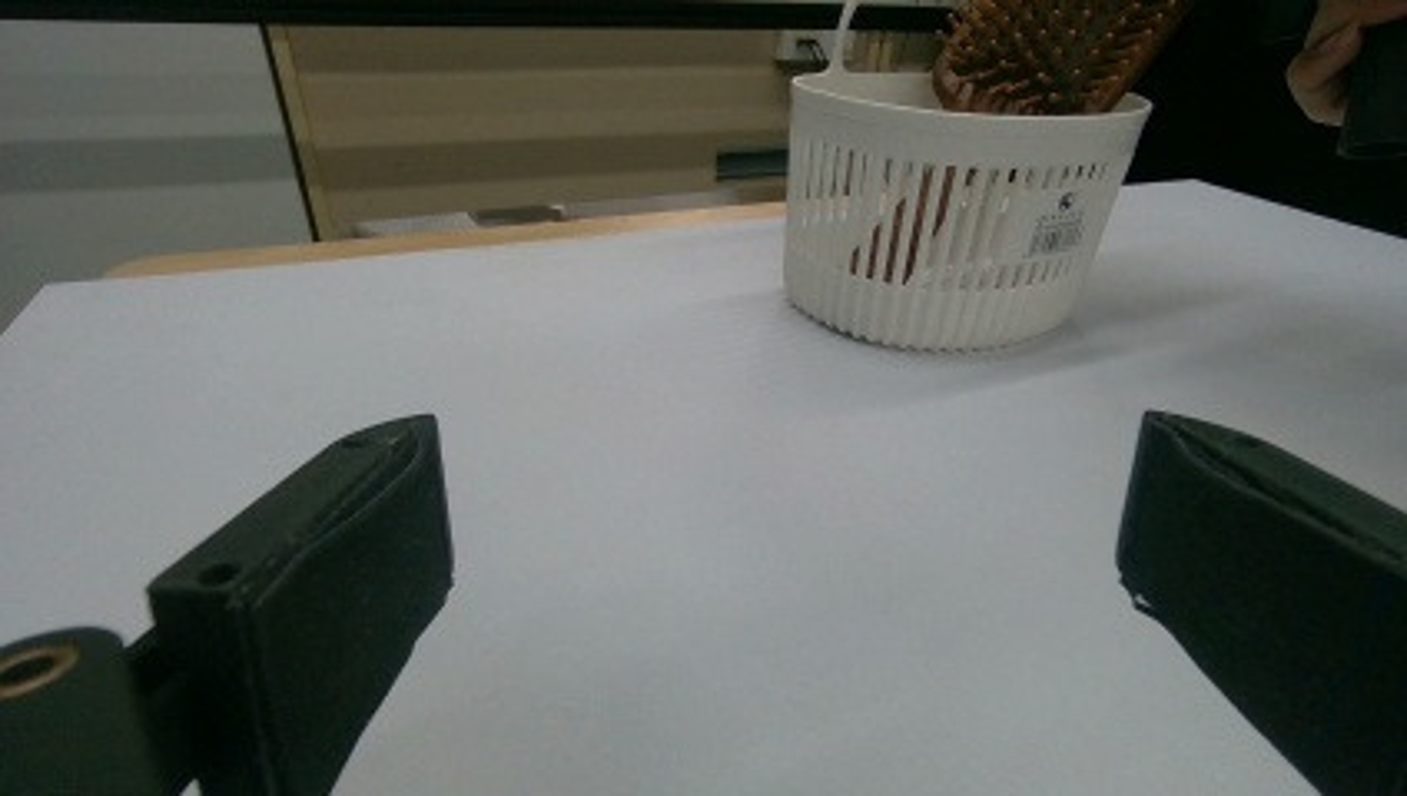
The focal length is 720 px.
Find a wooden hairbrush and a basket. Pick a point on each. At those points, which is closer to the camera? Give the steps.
Wooden hairbrush: pixel (1043, 58), depth ≈ 31.0 cm
Basket: pixel (950, 207), depth ≈ 28.1 cm
Comparison: 28.1 < 31.0
Answer: basket
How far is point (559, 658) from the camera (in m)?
0.17
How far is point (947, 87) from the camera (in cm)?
33.7
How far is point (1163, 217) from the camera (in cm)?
52.4
